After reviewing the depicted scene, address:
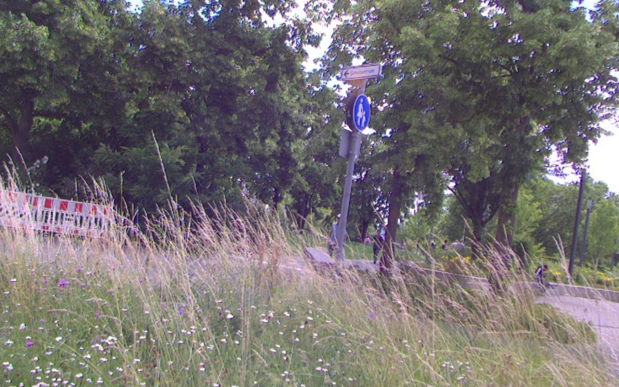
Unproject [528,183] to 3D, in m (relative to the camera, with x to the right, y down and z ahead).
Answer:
(4.49, -0.19, 12.15)

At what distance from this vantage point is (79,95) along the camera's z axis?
1705 centimetres

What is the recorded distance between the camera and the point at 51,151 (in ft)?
67.3

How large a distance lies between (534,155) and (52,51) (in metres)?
12.1

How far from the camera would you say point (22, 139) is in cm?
1795

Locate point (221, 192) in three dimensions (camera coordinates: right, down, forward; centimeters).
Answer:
(-287, -2, 1860)

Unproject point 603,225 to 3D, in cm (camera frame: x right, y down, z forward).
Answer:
(2147, 229, 4349)

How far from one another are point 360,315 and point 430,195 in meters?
12.8

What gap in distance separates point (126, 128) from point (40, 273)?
42.5ft

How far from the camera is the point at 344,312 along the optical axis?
19.4 ft

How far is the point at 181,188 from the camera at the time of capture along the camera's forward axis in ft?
54.9

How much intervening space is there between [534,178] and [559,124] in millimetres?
1733

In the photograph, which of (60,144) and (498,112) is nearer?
(498,112)

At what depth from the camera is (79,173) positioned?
18641 millimetres

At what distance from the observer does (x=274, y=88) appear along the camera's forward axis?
19.7 meters

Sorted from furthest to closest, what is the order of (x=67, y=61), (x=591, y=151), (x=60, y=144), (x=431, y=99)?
(x=60, y=144) > (x=67, y=61) > (x=591, y=151) > (x=431, y=99)

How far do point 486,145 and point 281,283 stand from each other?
11.0 metres

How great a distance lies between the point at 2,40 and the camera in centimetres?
1427

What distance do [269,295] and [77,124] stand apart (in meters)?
15.9

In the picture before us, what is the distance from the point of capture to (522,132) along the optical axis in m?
12.4

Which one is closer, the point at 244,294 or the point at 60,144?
the point at 244,294

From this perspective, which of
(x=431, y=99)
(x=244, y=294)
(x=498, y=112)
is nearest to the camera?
(x=244, y=294)
